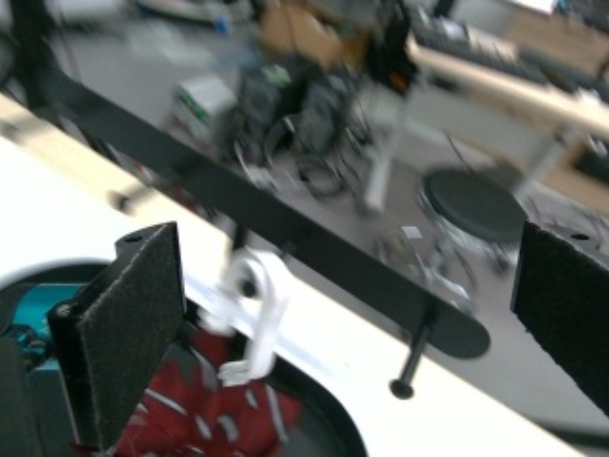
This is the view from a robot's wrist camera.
Q: Compared with pixel x=330, y=240, is pixel x=314, y=88 farther from the camera?
A. No B. Yes
A: B
Q: Assess if pixel x=149, y=218 is at a larger distance from the camera than pixel x=278, y=29.
A. Yes B. No
A: B
Q: In terms of depth, which comes first from the camera: pixel x=147, y=52 or pixel x=486, y=130?
A. pixel x=147, y=52 B. pixel x=486, y=130
A: B
Q: How far off is pixel x=450, y=103 from whoever took this picture?
A. 1.63 m B. 0.83 m
A: A
